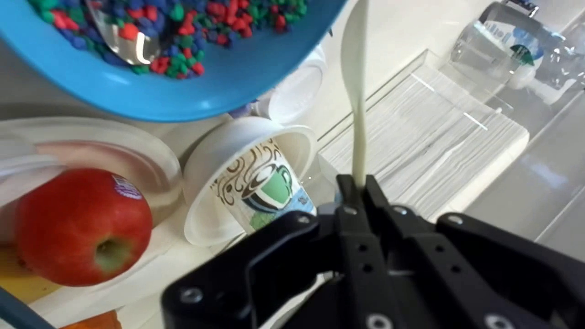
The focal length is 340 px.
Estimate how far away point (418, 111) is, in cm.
50.2
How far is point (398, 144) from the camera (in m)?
0.48
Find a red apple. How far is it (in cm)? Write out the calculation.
Location: (84, 217)
Opposite edges: (53, 179), (112, 277)
Span in the image = sqrt((112 - 53)^2 + (277 - 179)^2) = 114 px
Physical span ≈ 7.1 cm
Distance from the camera = focal length * physical span / span in the image = 340 * 7.1 / 114 = 21.2 cm
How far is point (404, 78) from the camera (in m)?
0.53
